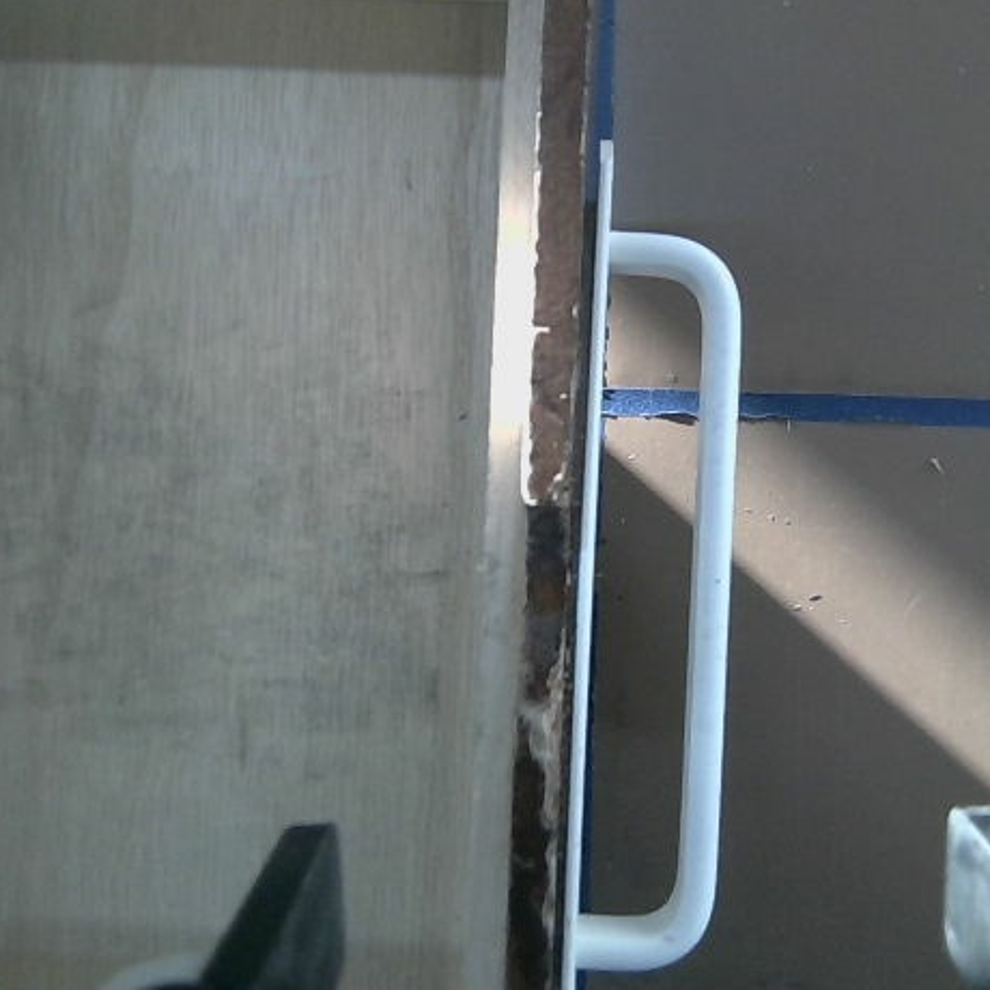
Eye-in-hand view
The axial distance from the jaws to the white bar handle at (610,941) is 0.056 m.
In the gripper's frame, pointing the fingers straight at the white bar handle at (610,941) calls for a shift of 0.002 m left and 0.051 m down.
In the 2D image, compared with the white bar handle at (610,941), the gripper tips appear higher.
